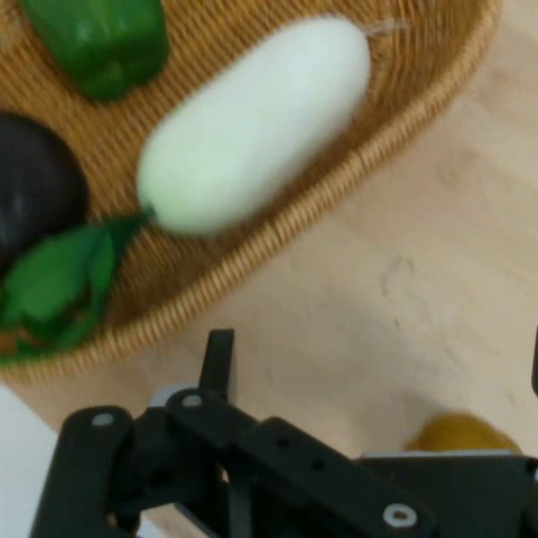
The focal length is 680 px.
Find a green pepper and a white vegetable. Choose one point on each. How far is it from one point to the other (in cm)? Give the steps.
Green pepper: at (110, 44), depth ≈ 31.5 cm
White vegetable: at (247, 133), depth ≈ 29.0 cm
Difference across the image ≈ 7.9 cm
Depth difference = 31.5 − 29.0 = 2.5 cm
Straight-line distance = √(difference across the image² + depth difference²) = √(7.9² + 2.5²) = 8.3 cm
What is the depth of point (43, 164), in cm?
29.7
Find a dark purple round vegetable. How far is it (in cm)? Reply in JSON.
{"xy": [0, 184], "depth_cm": 28.5}
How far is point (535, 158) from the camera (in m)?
0.331
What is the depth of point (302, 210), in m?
0.253
